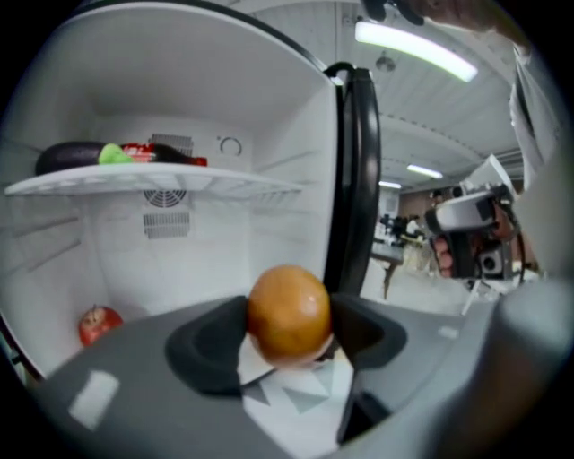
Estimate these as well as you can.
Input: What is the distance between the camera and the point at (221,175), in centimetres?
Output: About 10.8 cm.
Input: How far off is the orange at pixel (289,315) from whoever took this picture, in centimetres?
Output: About 7.1 cm.
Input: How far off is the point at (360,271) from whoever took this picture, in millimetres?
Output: About 151 mm.
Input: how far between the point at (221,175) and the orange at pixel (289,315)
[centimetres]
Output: About 12.0 cm.
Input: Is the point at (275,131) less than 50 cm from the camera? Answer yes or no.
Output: Yes.
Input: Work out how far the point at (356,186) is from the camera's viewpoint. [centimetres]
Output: About 13.8 cm.
